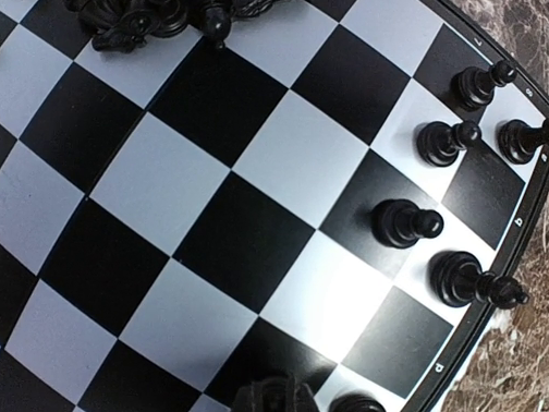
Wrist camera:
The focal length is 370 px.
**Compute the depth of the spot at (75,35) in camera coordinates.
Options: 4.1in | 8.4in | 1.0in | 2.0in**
4.1in

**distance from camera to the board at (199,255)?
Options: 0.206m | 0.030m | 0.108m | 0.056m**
0.108m

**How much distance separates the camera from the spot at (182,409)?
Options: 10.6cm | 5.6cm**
10.6cm

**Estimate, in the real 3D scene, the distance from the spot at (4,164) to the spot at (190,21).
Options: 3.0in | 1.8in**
3.0in

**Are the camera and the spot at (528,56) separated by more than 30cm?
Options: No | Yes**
No

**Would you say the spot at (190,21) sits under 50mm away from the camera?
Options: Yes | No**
No

